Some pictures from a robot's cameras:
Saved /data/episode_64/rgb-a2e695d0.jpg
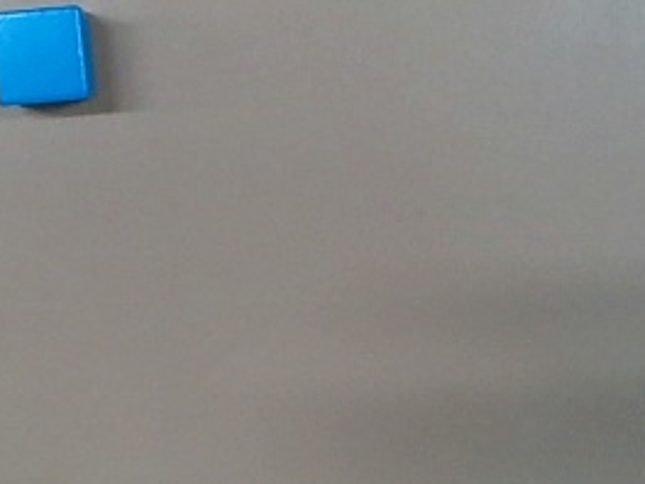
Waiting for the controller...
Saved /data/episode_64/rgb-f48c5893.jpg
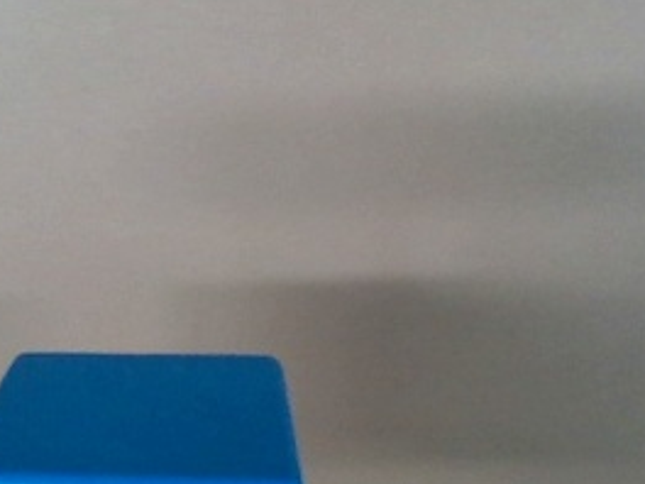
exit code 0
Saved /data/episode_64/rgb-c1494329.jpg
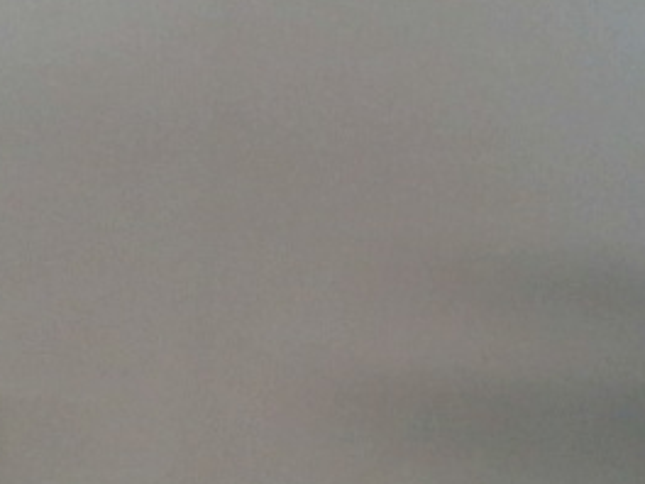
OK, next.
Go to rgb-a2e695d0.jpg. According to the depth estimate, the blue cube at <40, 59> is 19.3 in from the camera.
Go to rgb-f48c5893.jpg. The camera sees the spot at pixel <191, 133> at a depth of 11.1 in.
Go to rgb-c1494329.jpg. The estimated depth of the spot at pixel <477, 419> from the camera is 24.2 in.
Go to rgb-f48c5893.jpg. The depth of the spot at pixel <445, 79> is 11.1 in.
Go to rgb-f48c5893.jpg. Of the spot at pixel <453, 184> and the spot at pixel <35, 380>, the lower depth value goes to the spot at pixel <35, 380>.
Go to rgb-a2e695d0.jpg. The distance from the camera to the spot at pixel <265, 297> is 22.8 in.
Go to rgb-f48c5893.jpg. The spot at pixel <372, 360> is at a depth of 11.9 in.
